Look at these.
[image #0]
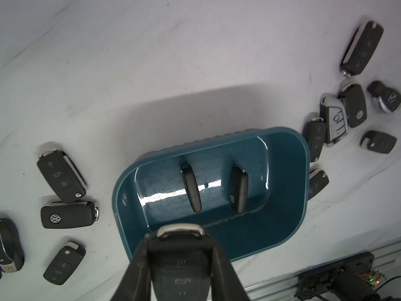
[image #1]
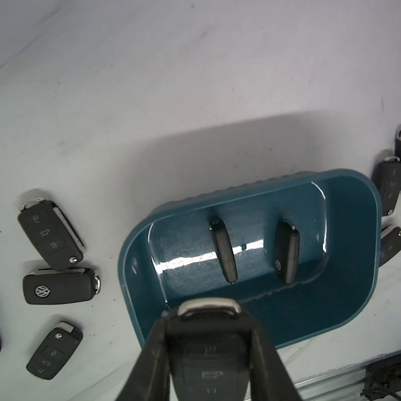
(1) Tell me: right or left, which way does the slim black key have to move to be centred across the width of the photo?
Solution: Right.
